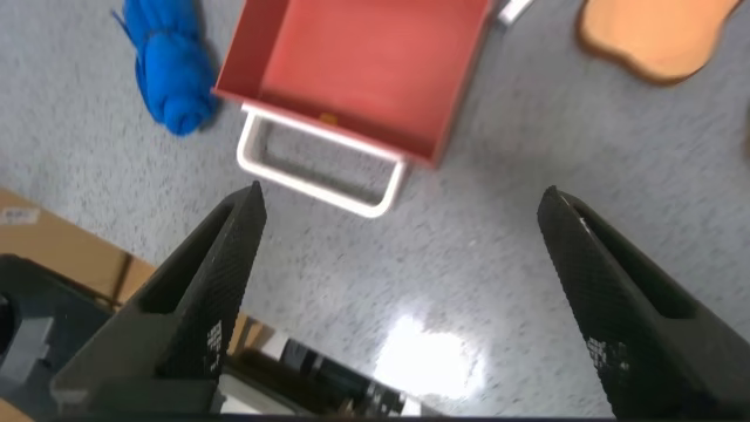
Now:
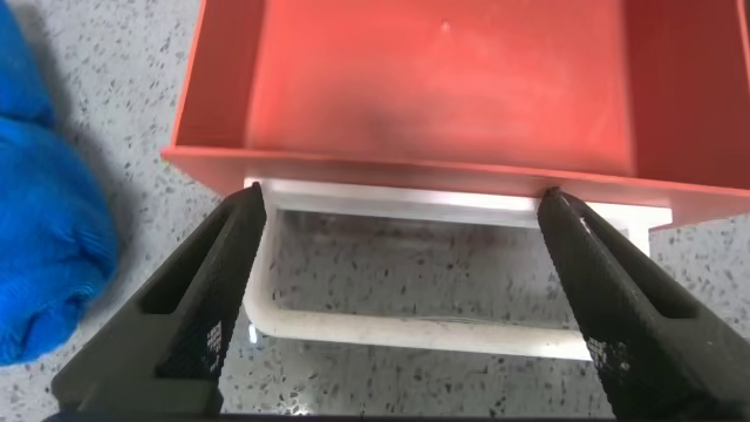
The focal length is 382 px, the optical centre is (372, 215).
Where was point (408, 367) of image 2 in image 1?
[327, 178]
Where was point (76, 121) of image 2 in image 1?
[208, 38]
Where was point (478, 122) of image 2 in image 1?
[389, 60]
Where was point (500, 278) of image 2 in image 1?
hidden
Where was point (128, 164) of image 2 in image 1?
hidden
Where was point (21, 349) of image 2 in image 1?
[179, 130]
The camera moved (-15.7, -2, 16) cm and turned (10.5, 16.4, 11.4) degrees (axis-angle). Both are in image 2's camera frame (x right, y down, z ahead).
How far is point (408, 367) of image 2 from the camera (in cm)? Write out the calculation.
Same point in image 1: (327, 178)
Lens distortion: small
With the camera's turn undone = (327, 178) rotated by (-10.5, -16.4, -11.4) degrees = (209, 270)
Shift in x = 209 - 408 = -199 px
Pixels from centre = 209 - 372 = -163 px
Depth = (focal length * move right - pixels from centre * move ahead) / shift = (382 * (-15.7) - (-163) * 16) / (-199) = (-5997.4 - (-2608)) / (-199) = -3389.4 / (-199) = 17.0 cm
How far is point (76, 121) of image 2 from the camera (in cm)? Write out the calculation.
Same point in image 1: (208, 38)
Lens distortion: small
With the camera's turn undone = (208, 38) rotated by (-10.5, -16.4, -11.4) degrees = (41, 143)
Shift in x = 41 - 76 = -35 px
Pixels from centre = 41 - 372 = -331 px
Depth = (focal length * move right - pixels from centre * move ahead) / shift = (382 * (-15.7) - (-331) * 16) / (-35) = (-5997.4 - (-5296)) / (-35) = -701.4 / (-35) = 20.0 cm
